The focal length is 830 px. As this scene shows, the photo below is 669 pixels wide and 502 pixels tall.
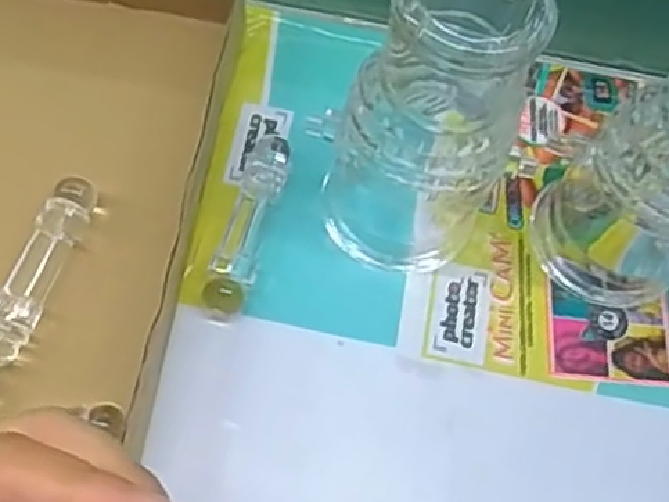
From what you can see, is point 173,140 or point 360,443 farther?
point 173,140

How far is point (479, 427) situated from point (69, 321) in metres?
0.20

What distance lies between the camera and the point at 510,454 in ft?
1.30

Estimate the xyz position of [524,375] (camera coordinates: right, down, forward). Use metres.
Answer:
(0.091, 0.060, 0.410)

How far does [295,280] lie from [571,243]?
0.14 meters

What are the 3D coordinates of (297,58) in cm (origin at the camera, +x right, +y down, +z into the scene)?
(-2.1, -10.8, 46.5)

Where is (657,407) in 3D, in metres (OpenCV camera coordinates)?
(0.154, 0.074, 0.410)

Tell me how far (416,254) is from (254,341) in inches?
3.66

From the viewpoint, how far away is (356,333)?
410mm

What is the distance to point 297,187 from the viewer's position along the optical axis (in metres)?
0.43

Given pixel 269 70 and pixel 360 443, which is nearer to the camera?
pixel 360 443

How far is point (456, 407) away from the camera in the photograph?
1.316ft

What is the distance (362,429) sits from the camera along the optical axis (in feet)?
1.30

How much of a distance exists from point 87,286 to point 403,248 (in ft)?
0.52

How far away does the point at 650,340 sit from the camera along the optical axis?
421 mm

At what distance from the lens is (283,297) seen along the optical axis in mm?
414

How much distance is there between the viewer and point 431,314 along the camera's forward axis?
417 millimetres

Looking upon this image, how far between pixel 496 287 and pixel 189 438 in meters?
0.17

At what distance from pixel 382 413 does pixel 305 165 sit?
132 mm

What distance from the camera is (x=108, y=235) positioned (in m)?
0.41
